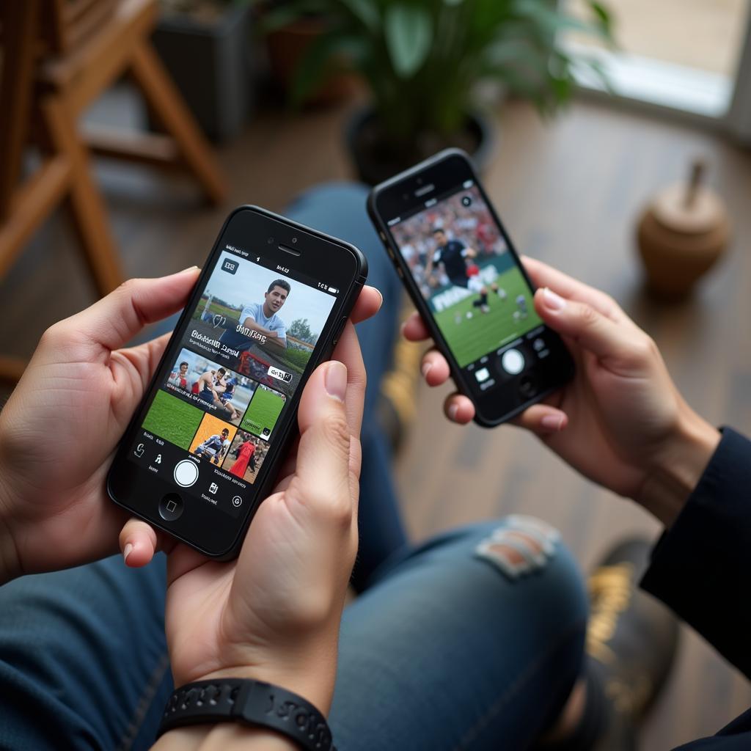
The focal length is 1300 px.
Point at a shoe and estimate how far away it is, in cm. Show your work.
Position in the image: (628, 638)
Opposite edges: (626, 540), (629, 746)
Apparent span = sqrt((629 - 626)^2 + (746 - 540)^2) = 206 px
Real span ≈ 22.1 cm
Distance = focal length * real span / apparent span = 1300 * 22.1 / 206 = 139.5 cm
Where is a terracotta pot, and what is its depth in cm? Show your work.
Position in the image: (682, 237)
Opposite edges: (662, 298), (701, 166)
Apparent span = sqrt((701 - 662)^2 + (298 - 166)^2) = 138 px
Real span ≈ 18.9 cm
Distance = focal length * real span / apparent span = 1300 * 18.9 / 138 = 178.0 cm
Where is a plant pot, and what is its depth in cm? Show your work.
Position in the image: (392, 163)
Opposite edges: (349, 149), (492, 142)
Apparent span = sqrt((492 - 349)^2 + (149 - 142)^2) = 143 px
Real span ≈ 20.1 cm
Distance = focal length * real span / apparent span = 1300 * 20.1 / 143 = 182.7 cm
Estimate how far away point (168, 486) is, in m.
1.01
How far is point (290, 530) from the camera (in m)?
0.89
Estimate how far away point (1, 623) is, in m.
1.03
